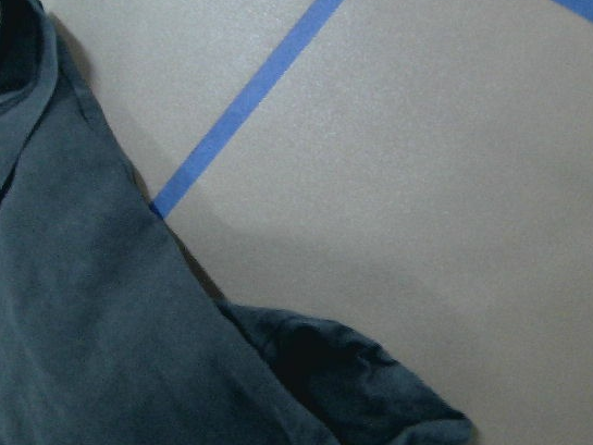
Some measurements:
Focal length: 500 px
What is the true 3D distance from the surface at (287, 257) to the surface at (208, 95) in m? Digits only.
0.079
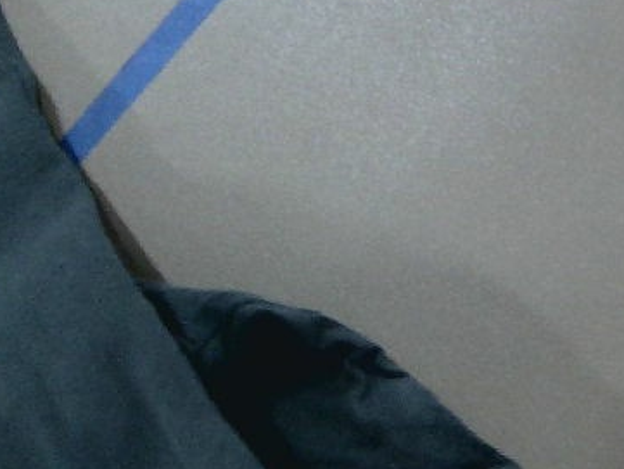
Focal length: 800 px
What is the true 3D distance from the surface at (118, 96) to the surface at (12, 270) in m? Digits only.
0.060
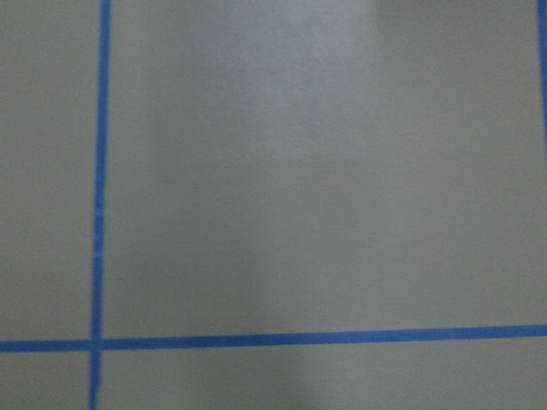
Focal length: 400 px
What is the true 3D distance from the surface at (517, 67) to the surface at (241, 209) in m? Digits only.
0.281
